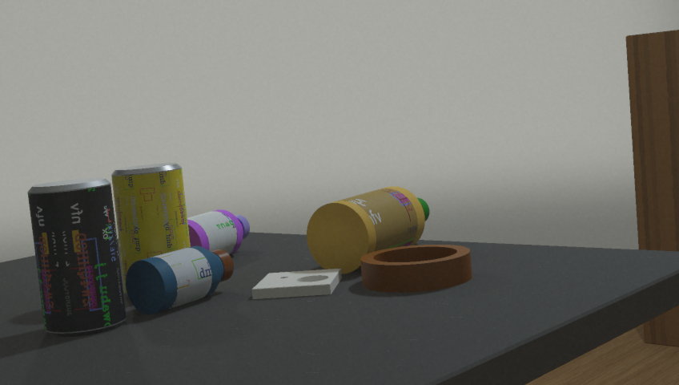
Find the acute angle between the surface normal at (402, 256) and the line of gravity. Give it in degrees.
90 deg
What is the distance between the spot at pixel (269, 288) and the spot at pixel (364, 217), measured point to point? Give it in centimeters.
12.6 cm
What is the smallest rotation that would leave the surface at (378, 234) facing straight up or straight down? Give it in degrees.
90 deg
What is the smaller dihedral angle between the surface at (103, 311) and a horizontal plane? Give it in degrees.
90 deg
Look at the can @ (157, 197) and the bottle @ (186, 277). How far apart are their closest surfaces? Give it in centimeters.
0.5 cm
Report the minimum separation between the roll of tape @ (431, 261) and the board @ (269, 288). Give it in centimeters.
2.4 cm
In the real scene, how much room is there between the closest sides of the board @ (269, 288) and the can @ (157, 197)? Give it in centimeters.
7.1 cm
